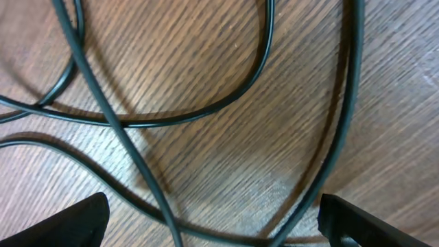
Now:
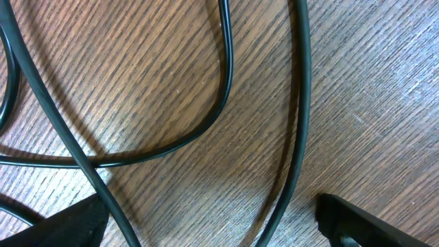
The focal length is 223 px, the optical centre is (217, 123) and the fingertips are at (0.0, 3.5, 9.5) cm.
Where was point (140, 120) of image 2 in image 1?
[196, 75]
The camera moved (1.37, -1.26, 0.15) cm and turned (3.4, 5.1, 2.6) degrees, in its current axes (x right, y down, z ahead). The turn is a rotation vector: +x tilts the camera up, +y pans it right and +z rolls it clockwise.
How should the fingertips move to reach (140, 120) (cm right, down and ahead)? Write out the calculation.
Same point in image 1: (196, 75)
Lens distortion: small
Corrected for the turn = (196, 75) rotated by (-3.4, -5.1, -2.6) degrees = (174, 90)
Shift in x = 174 - 140 = 34 px
Pixels from centre = 174 - 217 = -43 px
Depth = (focal length * move right - pixels from centre * move ahead) / shift = (223 * 1.37 - (-43) * 0.15) / 34 = (305.51 - (-6.45)) / 34 = 311.96 / 34 = 9.2 cm
Right of the camera = (x - centre x) * depth / focal length = (140 - 217) * 9.2 / 223 = -3.2 cm
Down from the camera = (y - centre y) * depth / focal length = (120 - 123) * 9.2 / 223 = -0.1 cm
Offset = (right, down, depth) - fingertips = (-3.2, -0.1, 9.2) - (0.0, 3.5, 9.5) = (-3.2, -3.6, -0.3) cm
Between the fingers? no
